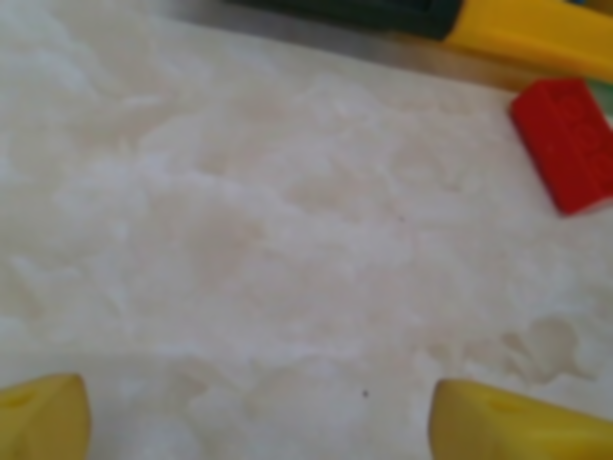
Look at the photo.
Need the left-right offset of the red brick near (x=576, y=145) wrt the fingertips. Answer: 14.5cm to the right
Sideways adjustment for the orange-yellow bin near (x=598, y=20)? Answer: 16.4cm to the right
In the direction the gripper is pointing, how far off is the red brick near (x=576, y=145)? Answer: 16.1cm
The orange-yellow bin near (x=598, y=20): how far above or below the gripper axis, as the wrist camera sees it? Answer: 4.5cm up
